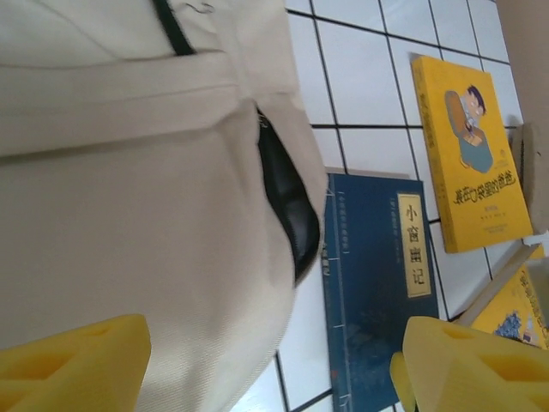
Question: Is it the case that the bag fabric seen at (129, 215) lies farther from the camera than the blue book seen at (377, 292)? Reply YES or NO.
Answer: NO

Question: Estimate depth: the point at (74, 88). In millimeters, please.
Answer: 152 millimeters

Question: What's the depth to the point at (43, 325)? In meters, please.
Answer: 0.125 meters

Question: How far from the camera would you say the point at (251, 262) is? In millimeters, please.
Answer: 176 millimeters

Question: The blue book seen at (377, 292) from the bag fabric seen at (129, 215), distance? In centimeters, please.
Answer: 20.2 centimeters

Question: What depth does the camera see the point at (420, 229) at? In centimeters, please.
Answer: 31.4 centimeters

